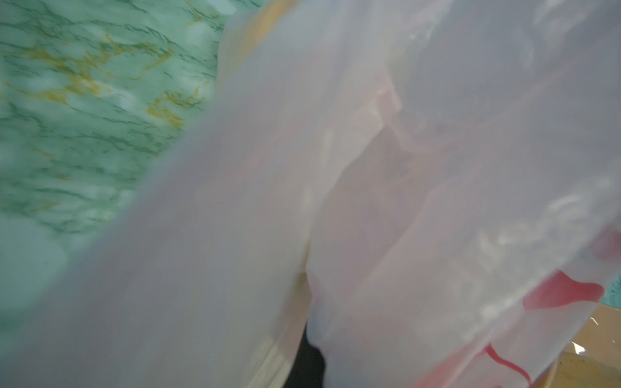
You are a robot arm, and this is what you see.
Work out how far the point at (216, 48) is from the camera's viewpoint. Answer: 13.5 cm.
The point at (100, 201): less than 8.6 cm from camera? (yes/no) Answer: No.
i need the depth for the point at (87, 73) Answer: 11.1 cm.
Depth reading at the point at (157, 43)? Answer: 12.3 cm.
